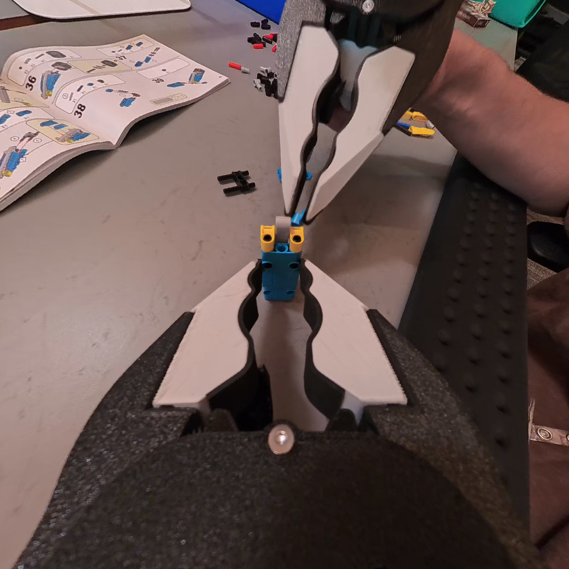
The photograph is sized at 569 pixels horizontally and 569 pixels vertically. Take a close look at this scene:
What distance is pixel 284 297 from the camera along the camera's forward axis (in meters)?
0.176

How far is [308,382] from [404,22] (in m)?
0.185

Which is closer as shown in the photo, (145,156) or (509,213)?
(145,156)

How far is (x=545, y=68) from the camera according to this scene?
0.916 meters

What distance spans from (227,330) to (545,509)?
275 mm

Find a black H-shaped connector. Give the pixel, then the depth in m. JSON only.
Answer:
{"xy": [242, 182], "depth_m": 0.226}

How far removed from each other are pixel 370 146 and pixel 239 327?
0.127 metres

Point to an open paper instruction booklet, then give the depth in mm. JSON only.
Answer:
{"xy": [92, 102], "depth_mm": 217}

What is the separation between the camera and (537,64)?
932 mm

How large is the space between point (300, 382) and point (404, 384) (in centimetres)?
10.3

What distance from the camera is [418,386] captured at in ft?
0.219

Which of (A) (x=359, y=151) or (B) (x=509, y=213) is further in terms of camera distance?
(B) (x=509, y=213)

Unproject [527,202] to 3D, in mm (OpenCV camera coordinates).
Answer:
(291, -98, 287)

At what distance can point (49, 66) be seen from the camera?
0.727 ft

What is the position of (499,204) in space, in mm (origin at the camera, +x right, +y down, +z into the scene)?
(248, -92, 275)

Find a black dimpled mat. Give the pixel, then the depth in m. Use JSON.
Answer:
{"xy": [462, 277], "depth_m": 0.210}

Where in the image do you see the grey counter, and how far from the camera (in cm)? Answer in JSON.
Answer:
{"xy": [122, 277], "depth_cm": 16.6}

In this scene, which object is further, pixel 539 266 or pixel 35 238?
pixel 539 266

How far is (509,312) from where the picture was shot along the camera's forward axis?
0.663 feet

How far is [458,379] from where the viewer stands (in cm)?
16.4

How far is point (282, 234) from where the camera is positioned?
0.132 meters
